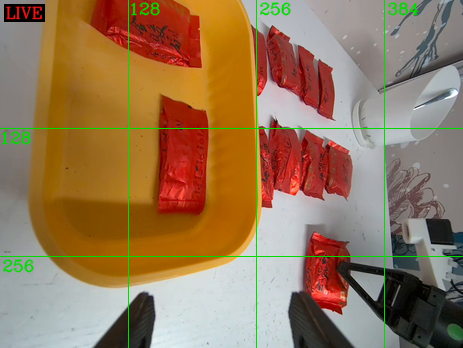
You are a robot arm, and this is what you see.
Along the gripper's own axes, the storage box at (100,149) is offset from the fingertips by 10.0 cm left, 2.0 cm up and 11.0 cm forward.
